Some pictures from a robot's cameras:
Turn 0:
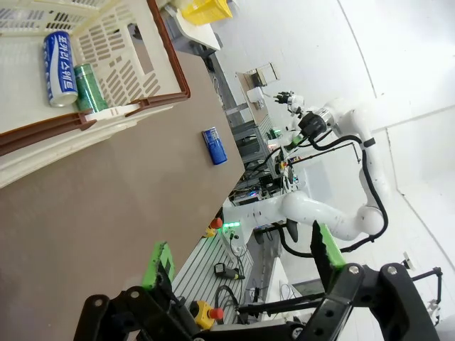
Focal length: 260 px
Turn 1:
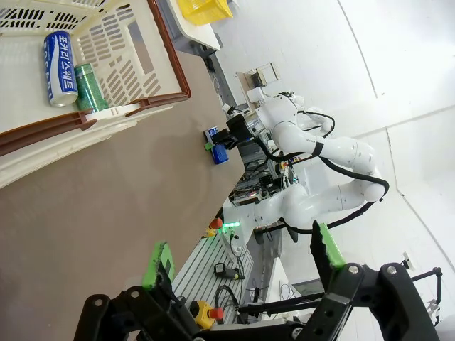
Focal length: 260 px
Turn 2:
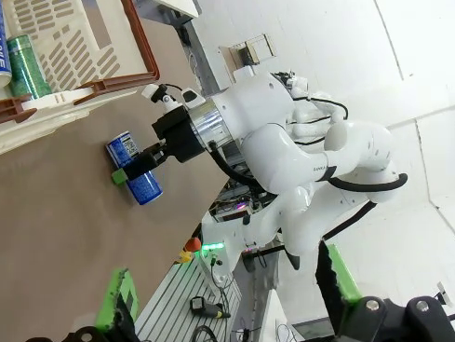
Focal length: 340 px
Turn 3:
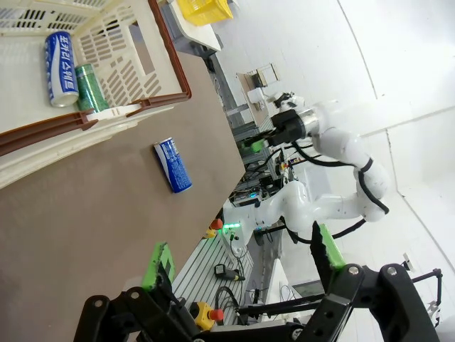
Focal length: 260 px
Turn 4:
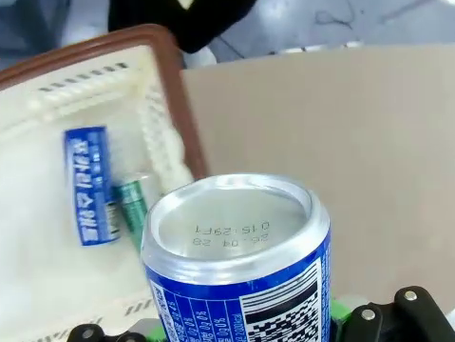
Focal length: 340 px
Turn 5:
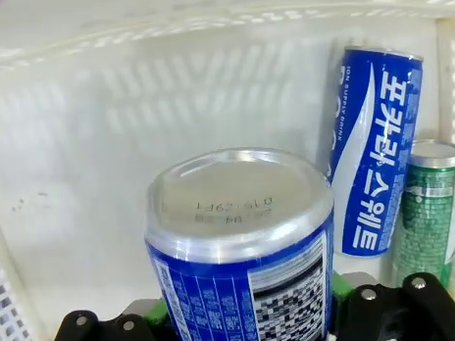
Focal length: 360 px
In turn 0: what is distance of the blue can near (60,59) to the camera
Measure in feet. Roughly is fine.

1 foot.

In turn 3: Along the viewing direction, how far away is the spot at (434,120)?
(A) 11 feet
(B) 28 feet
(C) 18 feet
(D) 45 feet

(A)

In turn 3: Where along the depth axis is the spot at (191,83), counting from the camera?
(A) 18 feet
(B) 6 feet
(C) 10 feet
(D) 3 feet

(D)

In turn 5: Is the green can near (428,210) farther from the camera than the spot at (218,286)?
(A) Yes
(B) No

(A)

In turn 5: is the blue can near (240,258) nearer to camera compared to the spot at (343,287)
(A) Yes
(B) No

(A)

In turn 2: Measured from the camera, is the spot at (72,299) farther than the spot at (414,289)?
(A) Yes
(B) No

(B)

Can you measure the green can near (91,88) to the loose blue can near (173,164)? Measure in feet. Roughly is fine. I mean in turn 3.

1 foot.

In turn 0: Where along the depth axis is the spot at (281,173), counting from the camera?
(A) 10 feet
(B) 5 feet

(A)

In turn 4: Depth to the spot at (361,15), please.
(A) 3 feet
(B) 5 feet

(B)

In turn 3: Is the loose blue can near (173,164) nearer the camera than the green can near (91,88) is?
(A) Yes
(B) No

(B)

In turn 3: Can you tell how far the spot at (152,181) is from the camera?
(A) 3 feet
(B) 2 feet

(B)

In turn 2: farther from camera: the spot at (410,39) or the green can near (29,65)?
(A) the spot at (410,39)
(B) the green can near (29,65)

(A)

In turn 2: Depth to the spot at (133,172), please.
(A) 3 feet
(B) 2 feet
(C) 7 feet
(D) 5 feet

(B)

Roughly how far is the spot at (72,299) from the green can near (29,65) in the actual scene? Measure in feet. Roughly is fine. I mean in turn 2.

1 foot.

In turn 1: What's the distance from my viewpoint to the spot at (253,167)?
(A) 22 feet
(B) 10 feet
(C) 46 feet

(B)

